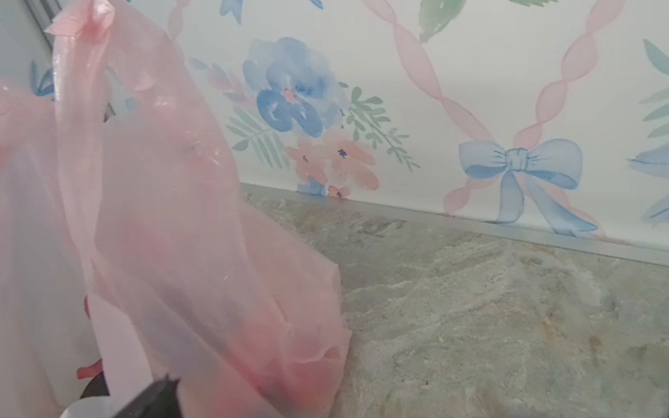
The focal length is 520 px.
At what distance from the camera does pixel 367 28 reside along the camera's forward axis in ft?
1.855

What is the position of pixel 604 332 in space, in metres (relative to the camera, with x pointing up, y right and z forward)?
(-0.108, 0.251, 0.464)

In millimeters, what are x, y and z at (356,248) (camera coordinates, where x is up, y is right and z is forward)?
(-41, 30, 643)

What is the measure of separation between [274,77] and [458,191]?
277mm

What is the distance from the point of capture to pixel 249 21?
65.0 centimetres

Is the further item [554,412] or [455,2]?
[455,2]

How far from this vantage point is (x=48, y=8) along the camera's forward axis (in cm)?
81.4

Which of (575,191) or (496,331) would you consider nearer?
(496,331)

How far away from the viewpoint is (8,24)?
806 millimetres

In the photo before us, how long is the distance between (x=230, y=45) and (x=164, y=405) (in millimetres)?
645

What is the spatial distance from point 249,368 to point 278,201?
34.5cm

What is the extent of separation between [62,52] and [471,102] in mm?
394

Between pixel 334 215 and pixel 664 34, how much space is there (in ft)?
1.458

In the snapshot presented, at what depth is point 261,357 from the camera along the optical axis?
1.425ft

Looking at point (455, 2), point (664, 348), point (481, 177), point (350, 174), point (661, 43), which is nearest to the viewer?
point (661, 43)

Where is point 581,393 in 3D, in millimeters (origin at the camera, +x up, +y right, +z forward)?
(-145, 210, 435)

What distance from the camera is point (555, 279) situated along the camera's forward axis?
1.713 feet

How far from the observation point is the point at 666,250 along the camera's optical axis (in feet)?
1.676

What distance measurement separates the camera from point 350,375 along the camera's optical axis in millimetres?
520

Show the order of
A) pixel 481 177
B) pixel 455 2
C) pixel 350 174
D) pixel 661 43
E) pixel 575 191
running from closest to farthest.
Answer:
pixel 661 43
pixel 455 2
pixel 575 191
pixel 481 177
pixel 350 174

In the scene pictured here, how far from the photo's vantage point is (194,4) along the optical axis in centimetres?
68.3

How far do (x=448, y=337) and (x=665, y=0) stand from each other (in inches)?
13.96

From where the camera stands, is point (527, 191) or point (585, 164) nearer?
point (585, 164)
